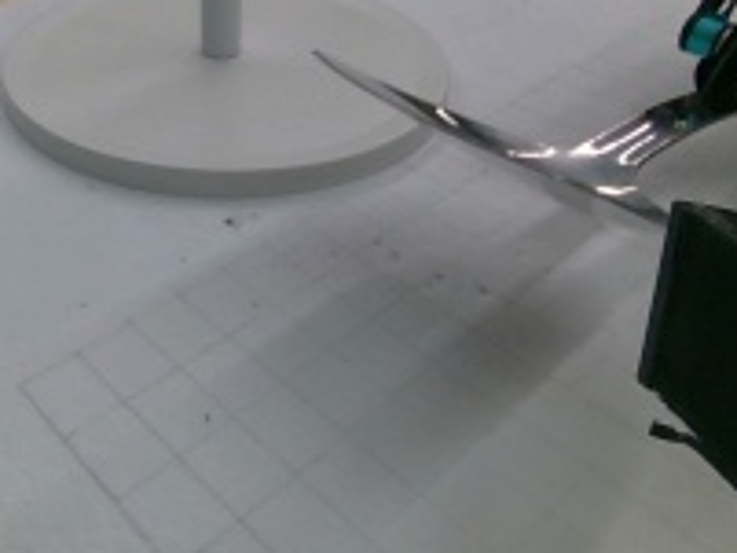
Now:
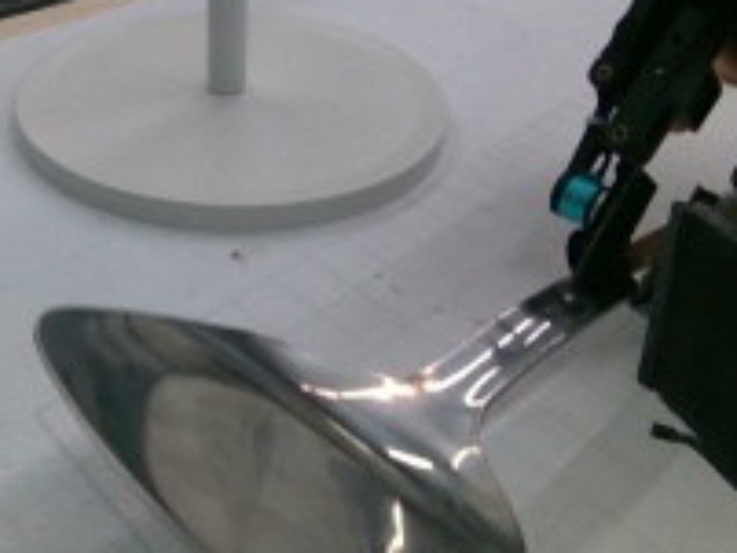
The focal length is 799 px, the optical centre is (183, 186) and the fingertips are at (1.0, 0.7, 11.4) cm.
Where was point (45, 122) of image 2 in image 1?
[34, 88]
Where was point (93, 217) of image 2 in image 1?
[82, 184]
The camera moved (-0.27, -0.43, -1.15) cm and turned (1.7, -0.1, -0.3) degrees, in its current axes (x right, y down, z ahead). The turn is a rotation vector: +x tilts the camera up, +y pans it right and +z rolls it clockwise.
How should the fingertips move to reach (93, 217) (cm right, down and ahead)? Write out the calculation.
Match in image 1: (82, 184)
Lens distortion: small
Without the rotation = (82, 184) rotated by (-1.7, 0.1, 0.3) degrees = (83, 207)
Disparity in x = 83 − 93 = -10 px
Pixels from centre = 83 − 183 = -100 px
Depth = (focal length × move right − pixels from centre × move ahead) / disparity = (799 × (-0.27) − (-100) × (-1.15)) / (-10) = (-215.73 − 115) / (-10) = -330.73 / (-10) = 33.1 cm
Right of the camera = (x − centre x) × depth / focal length = (93 − 183) × 33.1 / 799 = -3.7 cm
Down from the camera = (y − centre y) × depth / focal length = (217 − 186) × 33.1 / 799 = 1.3 cm
Offset = (right, down, depth) − fingertips = (-3.7, 1.3, 33.1) − (1.0, 0.7, 11.4) = (-4.7, 0.6, 21.7) cm
Between the fingers? no
